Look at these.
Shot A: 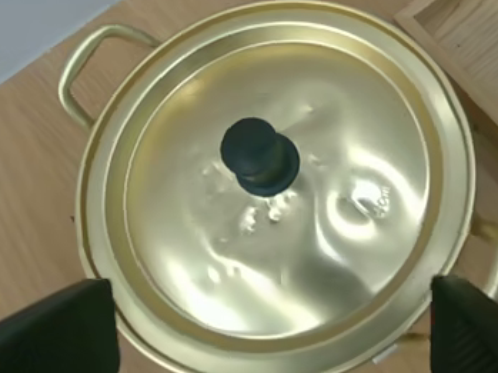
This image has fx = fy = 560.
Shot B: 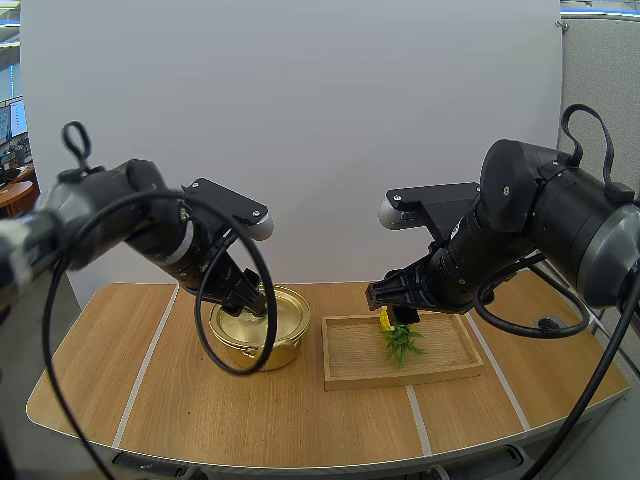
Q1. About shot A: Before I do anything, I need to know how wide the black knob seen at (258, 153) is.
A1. The black knob seen at (258, 153): about 1in.

